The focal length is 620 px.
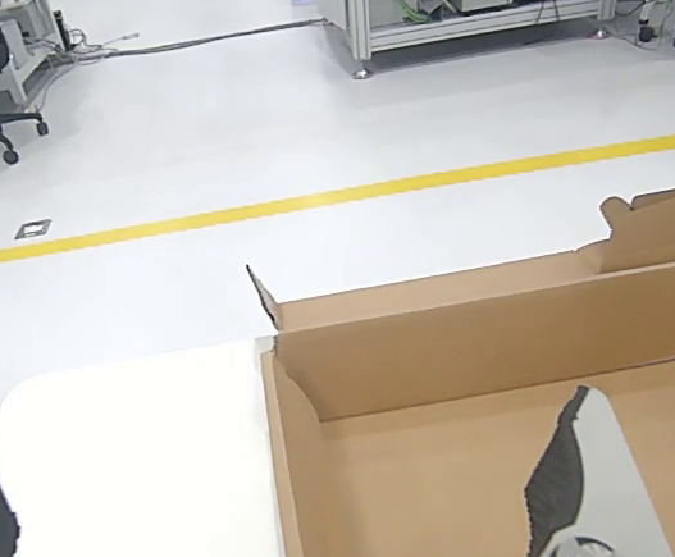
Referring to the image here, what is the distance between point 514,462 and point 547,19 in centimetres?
329.7

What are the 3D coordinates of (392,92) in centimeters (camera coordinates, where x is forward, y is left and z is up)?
(295.8, -24.2, 83.7)

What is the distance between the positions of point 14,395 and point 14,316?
5.144 feet

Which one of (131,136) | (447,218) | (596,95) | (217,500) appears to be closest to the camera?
(217,500)

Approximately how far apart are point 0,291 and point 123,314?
525 millimetres

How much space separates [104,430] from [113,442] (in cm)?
1.4

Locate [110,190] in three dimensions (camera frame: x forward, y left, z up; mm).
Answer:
(2485, 932, 372)

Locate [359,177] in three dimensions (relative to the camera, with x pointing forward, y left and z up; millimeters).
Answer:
(2347, -76, 367)

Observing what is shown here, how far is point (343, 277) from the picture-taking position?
185.2cm

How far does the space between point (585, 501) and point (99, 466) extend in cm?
36.7

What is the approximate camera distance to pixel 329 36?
376.3 cm

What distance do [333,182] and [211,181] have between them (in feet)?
1.618

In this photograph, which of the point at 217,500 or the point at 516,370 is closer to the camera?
the point at 217,500

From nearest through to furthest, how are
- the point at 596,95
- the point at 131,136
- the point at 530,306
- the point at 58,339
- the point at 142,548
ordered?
the point at 142,548
the point at 530,306
the point at 58,339
the point at 596,95
the point at 131,136

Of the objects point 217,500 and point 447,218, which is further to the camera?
point 447,218

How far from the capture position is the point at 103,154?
110.19 inches

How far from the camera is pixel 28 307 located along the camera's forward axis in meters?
1.850

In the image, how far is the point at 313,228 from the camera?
2.082m

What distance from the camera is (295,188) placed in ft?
7.602

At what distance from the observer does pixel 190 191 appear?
239.2cm

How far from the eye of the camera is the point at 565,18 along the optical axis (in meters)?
3.268

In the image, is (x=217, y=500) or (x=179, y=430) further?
(x=179, y=430)

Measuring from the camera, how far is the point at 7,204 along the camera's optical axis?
98.63 inches
